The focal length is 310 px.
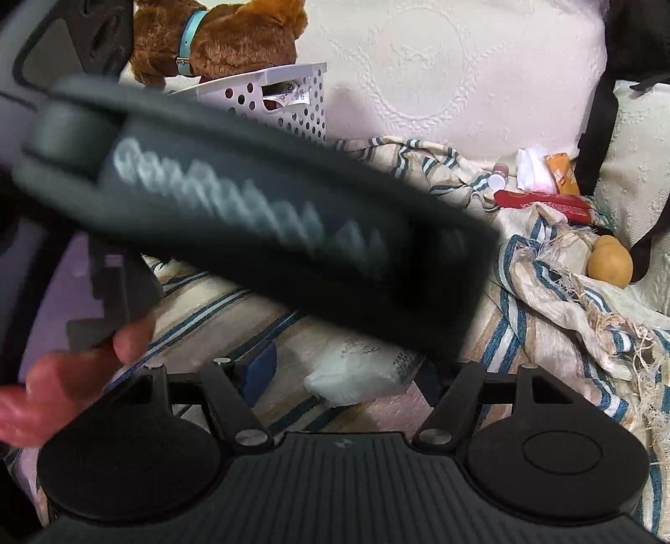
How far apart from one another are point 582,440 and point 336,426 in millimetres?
108

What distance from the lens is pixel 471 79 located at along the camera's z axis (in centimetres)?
33.3

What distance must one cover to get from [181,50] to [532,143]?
43.9cm

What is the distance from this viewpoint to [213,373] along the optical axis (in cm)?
8.0

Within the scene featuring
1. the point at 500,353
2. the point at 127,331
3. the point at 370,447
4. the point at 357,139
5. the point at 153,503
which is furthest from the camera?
the point at 357,139

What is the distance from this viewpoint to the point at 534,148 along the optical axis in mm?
328

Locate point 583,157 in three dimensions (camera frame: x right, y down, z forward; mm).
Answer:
(325, -159, 311)

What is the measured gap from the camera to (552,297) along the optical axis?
159 mm

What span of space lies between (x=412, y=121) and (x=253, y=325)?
14.04 inches

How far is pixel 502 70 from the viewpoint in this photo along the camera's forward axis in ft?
1.016

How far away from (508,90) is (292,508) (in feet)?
1.498

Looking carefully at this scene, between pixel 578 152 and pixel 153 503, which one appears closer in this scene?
pixel 153 503

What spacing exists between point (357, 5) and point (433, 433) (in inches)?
20.31

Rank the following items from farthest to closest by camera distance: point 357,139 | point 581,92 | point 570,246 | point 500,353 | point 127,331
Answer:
point 357,139 > point 581,92 > point 570,246 > point 500,353 > point 127,331

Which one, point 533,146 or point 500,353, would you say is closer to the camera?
point 500,353

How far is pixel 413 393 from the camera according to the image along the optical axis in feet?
0.466

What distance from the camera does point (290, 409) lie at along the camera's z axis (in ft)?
0.465

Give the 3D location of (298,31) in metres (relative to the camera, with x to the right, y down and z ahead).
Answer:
(-0.048, -0.255, 0.253)

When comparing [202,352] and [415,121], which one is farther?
[415,121]

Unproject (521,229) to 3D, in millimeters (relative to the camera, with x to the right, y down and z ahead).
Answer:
(144, -37, 224)

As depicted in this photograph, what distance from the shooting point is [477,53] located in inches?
12.28

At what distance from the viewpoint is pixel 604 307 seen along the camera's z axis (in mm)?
151

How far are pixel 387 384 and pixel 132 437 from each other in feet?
0.256
